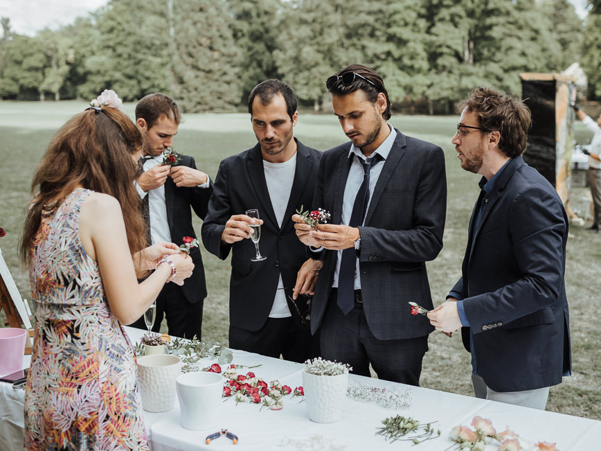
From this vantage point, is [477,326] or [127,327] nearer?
[477,326]

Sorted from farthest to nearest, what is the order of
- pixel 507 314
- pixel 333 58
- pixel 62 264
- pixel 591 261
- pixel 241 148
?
pixel 333 58 > pixel 241 148 > pixel 591 261 > pixel 507 314 > pixel 62 264

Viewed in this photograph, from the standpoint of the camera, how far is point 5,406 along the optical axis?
2405 mm

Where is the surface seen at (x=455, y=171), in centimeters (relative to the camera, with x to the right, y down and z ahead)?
(547, -191, 2023)

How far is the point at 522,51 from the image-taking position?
3085cm

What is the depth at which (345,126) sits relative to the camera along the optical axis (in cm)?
267

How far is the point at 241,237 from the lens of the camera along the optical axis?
9.20 ft

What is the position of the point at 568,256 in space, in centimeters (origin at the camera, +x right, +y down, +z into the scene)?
(439, 51, 936)

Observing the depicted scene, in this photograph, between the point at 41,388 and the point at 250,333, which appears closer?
the point at 41,388

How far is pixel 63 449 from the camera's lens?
174 centimetres

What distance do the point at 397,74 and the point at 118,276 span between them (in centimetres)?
2790

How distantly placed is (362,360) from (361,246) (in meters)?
0.60

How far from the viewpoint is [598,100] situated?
3602 cm

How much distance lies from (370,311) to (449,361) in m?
3.29

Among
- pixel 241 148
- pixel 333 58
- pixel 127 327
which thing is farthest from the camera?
pixel 333 58

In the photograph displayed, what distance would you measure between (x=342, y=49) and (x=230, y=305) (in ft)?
85.5

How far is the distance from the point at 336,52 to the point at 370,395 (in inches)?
1055

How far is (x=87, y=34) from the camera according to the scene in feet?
66.3

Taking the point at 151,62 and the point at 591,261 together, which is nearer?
the point at 591,261

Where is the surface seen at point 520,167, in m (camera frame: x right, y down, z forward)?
(0.87, -0.23, 2.27)

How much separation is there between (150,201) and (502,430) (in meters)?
2.50

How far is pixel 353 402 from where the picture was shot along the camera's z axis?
7.03 ft

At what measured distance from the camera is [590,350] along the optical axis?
18.6 ft
